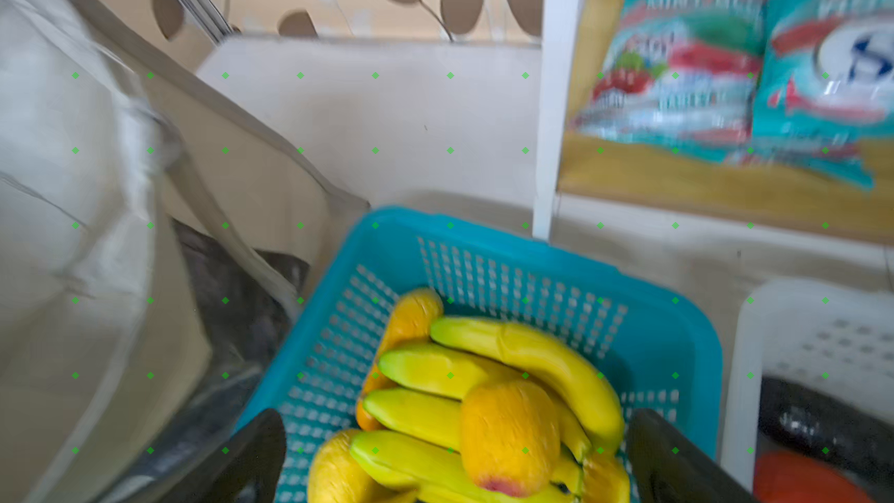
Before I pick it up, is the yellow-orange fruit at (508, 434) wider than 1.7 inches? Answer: yes
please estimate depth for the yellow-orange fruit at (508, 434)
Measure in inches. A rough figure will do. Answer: 8
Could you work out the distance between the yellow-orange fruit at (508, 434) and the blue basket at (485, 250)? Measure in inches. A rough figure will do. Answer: 4
